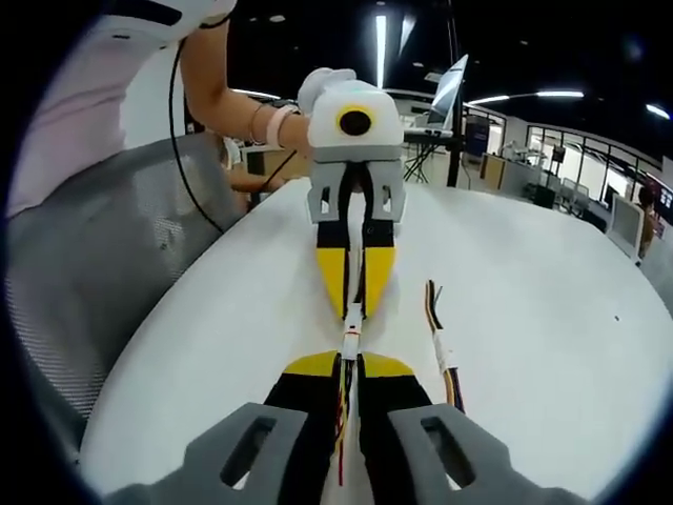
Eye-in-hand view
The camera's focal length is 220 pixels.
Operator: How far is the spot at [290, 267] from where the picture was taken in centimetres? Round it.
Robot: About 23 cm.
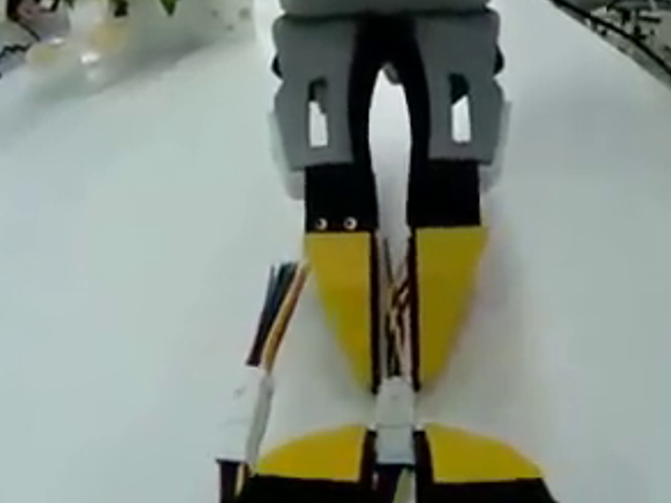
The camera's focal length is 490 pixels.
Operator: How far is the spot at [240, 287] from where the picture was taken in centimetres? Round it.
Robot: About 20 cm.
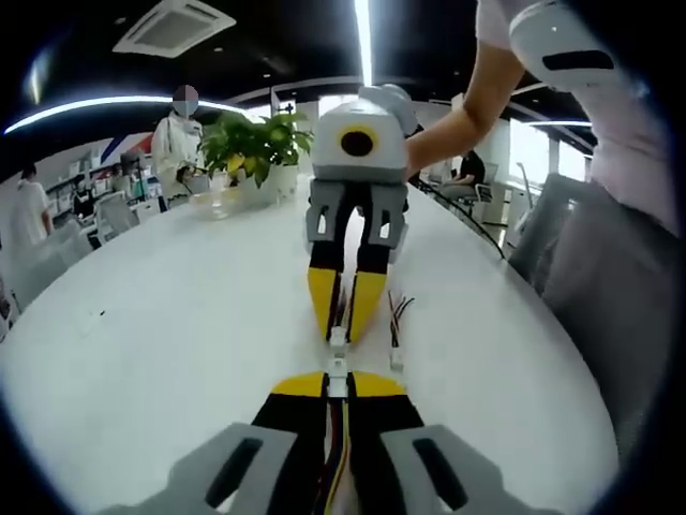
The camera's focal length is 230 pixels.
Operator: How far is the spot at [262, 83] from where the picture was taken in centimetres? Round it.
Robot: About 354 cm.
